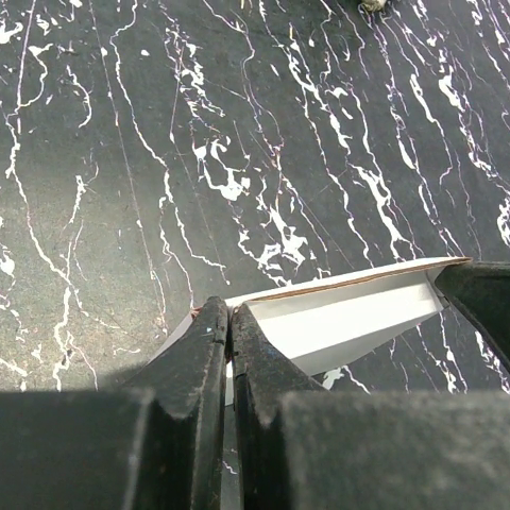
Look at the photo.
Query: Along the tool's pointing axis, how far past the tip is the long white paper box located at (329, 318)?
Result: 16 mm.
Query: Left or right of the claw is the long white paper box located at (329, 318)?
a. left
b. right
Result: b. right
